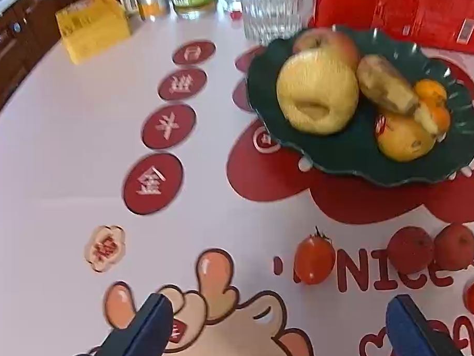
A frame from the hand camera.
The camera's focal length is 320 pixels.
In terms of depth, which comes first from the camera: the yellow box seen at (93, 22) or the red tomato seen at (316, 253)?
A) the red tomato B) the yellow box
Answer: A
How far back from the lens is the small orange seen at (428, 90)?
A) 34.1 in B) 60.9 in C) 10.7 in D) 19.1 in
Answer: C
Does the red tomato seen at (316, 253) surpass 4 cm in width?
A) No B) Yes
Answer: A
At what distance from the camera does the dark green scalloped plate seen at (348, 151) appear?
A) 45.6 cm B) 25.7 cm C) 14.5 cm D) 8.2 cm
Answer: B
